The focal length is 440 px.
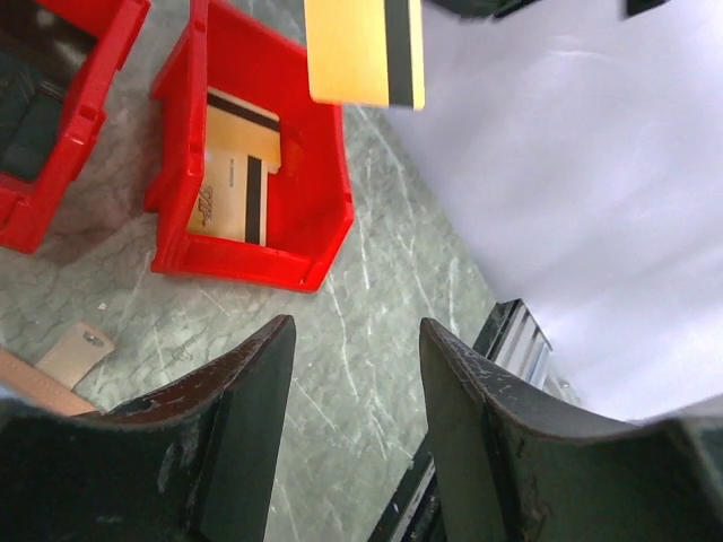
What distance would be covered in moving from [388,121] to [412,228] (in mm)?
140

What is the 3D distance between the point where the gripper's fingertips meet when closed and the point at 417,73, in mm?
111

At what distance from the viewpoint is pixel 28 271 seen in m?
0.240

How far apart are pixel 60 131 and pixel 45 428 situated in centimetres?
26.1

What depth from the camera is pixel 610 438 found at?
4.1 cm

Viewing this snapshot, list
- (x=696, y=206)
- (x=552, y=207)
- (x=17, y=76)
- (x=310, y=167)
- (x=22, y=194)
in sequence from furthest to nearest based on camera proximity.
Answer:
(x=552, y=207) → (x=696, y=206) → (x=310, y=167) → (x=17, y=76) → (x=22, y=194)

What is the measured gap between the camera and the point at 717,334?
503 mm

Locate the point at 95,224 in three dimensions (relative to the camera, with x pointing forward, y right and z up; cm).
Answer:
(27.1, -16.4, 3.1)

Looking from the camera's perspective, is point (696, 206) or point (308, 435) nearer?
point (308, 435)

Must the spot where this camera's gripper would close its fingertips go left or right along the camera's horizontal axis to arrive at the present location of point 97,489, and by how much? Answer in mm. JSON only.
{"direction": "left", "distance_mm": 31}

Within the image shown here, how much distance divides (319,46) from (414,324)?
0.324 meters

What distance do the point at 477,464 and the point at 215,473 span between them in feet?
0.168

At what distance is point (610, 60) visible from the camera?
422 millimetres

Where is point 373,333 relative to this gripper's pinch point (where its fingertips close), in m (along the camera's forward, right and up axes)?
(0.256, 0.011, -0.036)

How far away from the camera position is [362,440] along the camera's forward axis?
35.9cm

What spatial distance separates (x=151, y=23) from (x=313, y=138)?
0.154 metres

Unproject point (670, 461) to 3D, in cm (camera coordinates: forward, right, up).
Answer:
(3.8, 2.7, -1.6)

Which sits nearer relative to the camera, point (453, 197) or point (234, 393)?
point (234, 393)

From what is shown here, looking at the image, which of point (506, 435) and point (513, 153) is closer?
point (506, 435)

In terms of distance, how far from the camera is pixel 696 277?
1.586 feet

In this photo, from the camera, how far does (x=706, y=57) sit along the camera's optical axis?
1.267ft

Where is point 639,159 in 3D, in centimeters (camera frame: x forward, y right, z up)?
(45.2, 28.9, 11.8)

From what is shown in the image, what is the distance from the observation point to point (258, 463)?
0.370ft

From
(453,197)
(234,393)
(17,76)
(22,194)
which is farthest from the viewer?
(453,197)

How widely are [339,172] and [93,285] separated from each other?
176 millimetres

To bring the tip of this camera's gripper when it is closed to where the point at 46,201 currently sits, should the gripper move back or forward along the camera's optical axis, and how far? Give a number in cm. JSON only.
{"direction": "forward", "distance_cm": 6.0}

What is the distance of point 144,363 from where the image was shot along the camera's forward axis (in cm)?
26.6
